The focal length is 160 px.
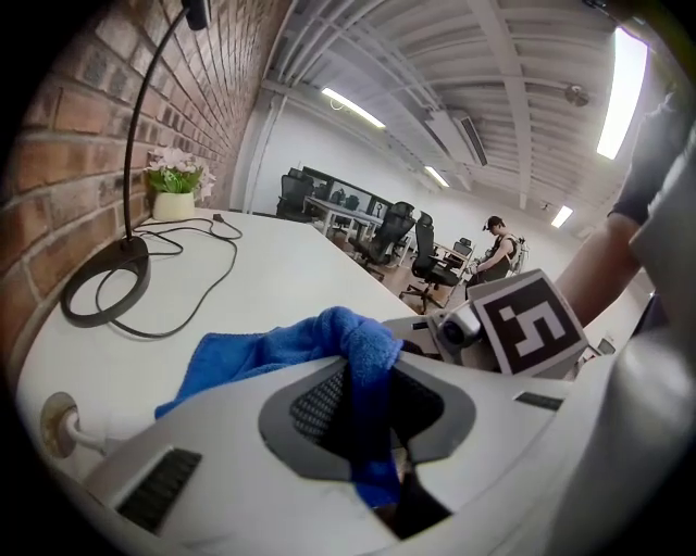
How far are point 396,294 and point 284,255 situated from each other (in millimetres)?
1944

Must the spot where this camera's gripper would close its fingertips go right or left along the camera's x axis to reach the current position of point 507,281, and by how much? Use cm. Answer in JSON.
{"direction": "right", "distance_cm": 10.2}

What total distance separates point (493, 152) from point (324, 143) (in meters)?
3.44

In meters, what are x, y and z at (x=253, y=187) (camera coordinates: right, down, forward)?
(-2.109, -1.644, 2.675)

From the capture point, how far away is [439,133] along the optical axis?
7.014 ft

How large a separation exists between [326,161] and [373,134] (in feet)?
4.01

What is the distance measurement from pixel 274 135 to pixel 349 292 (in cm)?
378.0

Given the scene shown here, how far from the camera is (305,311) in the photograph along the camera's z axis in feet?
0.75

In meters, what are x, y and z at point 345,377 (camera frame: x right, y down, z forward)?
(-0.009, 0.061, 0.083)

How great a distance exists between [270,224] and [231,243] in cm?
26.4

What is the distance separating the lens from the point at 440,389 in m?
0.05

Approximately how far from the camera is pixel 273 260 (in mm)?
326

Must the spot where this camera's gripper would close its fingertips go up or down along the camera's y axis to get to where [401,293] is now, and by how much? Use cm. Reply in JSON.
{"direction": "down", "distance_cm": 25.4}

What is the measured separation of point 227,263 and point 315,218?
9.935ft

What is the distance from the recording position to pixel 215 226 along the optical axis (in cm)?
35.9

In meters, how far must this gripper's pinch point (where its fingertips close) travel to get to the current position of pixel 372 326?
0.02

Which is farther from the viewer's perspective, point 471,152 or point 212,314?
point 471,152

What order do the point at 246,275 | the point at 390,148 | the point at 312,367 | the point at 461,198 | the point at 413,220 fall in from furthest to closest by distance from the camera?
the point at 461,198
the point at 390,148
the point at 413,220
the point at 246,275
the point at 312,367

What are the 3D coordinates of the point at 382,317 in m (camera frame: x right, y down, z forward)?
(0.037, 0.084, 0.284)

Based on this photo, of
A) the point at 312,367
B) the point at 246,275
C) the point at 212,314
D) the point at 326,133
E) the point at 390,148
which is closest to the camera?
the point at 312,367

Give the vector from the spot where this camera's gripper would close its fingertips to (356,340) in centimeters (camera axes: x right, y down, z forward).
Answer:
(-1.1, -1.2, -1.7)

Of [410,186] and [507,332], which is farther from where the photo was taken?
[410,186]

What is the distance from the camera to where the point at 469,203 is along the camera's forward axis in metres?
4.01

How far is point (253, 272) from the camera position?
0.26 m

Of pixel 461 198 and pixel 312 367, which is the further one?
pixel 461 198

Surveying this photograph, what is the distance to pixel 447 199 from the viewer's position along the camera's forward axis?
441.4 centimetres

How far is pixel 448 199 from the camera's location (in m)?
4.39
